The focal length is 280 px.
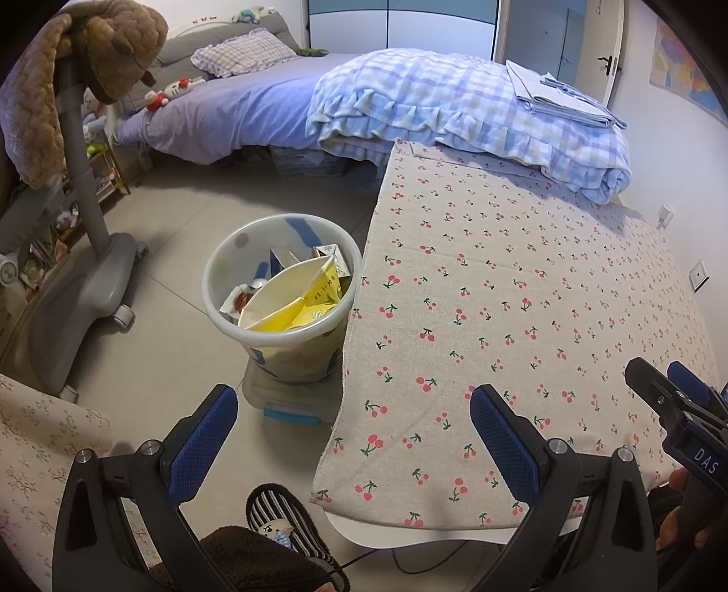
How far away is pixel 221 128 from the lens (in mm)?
750

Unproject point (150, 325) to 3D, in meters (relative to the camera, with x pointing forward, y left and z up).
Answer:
(0.634, 0.582, -0.052)

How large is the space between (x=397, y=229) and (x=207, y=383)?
0.520 metres

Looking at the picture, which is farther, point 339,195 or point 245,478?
point 339,195

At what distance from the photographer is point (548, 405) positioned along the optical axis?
0.680ft

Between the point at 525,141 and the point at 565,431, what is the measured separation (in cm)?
48.1

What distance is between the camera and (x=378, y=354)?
242 millimetres

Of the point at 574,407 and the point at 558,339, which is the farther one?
the point at 558,339

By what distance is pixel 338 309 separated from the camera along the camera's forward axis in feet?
0.927

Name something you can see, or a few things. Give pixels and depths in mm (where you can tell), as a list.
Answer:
- table (523, 283): 297 mm
- checked pillow (241, 55)
- folded frilled quilt (455, 105): 417 mm
- bed (237, 109): 681 mm

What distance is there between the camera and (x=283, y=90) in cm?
61.2

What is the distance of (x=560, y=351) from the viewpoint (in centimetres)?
24.3

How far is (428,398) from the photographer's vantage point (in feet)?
0.718

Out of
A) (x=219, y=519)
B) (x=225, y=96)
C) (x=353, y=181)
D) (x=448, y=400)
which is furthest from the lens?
(x=353, y=181)

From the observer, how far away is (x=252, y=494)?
0.411m

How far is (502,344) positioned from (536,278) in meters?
0.125

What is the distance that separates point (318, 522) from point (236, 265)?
1.510 ft

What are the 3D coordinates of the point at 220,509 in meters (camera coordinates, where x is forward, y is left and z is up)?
(0.395, 0.267, -0.397)
